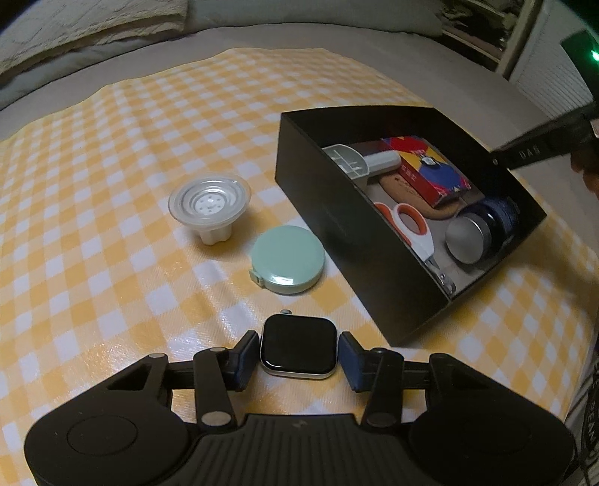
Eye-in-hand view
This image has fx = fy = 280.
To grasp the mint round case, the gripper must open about 5.0 centimetres.
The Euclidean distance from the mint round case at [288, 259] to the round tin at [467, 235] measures 14.5 centimetres.
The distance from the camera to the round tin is 19.5 centimetres.
